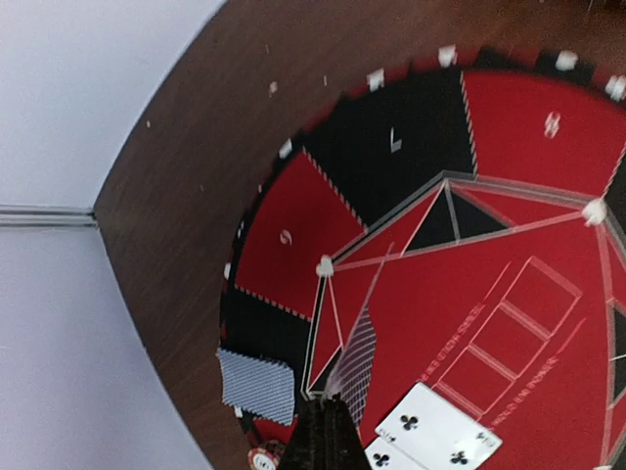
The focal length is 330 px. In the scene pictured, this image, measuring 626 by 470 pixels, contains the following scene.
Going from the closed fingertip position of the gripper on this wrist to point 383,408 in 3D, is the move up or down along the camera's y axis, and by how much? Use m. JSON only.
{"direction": "down", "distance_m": 0.077}

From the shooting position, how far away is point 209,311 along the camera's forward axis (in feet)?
1.072

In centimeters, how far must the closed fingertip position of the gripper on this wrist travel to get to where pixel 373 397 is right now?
16.6

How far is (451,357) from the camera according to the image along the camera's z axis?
0.212 m

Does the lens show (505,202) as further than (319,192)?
No

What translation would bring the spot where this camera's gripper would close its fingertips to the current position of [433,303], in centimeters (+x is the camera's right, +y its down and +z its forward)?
(7.6, -1.2, 12.5)

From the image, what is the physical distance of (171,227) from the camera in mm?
355

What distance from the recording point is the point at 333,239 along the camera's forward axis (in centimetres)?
25.4

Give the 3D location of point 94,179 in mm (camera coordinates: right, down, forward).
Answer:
(-375, -107, 445)

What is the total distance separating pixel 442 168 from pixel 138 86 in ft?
1.322

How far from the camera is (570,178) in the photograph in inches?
6.71

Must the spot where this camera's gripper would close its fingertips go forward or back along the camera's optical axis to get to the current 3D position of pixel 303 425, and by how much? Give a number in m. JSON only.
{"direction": "back", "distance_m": 0.018}

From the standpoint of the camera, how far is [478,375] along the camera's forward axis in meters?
0.202

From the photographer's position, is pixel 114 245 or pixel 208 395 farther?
pixel 114 245

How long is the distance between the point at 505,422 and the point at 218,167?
1.113ft

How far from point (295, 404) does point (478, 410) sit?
0.520 feet

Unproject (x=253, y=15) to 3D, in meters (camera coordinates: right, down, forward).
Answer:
(-0.075, -0.250, 0.294)

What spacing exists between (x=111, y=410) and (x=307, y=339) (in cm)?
32.8

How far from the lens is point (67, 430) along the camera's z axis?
0.287 m

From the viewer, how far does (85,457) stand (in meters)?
0.281

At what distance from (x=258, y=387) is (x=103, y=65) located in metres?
0.419

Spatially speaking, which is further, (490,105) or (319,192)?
(319,192)

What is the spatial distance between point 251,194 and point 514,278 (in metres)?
0.228

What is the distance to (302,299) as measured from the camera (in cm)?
26.8

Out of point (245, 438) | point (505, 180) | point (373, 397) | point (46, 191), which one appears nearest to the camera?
point (505, 180)

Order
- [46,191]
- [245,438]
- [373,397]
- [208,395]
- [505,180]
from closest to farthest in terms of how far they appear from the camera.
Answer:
[505,180] < [373,397] < [245,438] < [208,395] < [46,191]

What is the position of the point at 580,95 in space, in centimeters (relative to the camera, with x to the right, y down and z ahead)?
(17.6, -10.2, 16.1)
